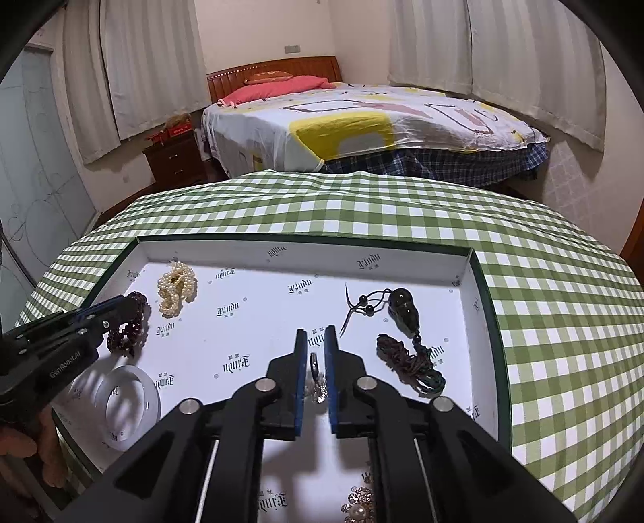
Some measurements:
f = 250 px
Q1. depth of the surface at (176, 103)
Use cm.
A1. 153.2

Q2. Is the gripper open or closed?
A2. The gripper is slightly open, with a narrow gap between its jaws.

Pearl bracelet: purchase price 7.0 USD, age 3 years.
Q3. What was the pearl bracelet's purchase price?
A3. The pearl bracelet's purchase price was 7.0 USD.

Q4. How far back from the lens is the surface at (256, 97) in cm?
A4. 148.1

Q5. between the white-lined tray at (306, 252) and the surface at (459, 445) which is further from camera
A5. white-lined tray at (306, 252)

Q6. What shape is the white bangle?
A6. The white bangle is a round ring.

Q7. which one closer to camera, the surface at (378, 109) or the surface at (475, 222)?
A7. surface at (475, 222)

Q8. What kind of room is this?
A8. It is a bedroom, with a bed against the far wall.

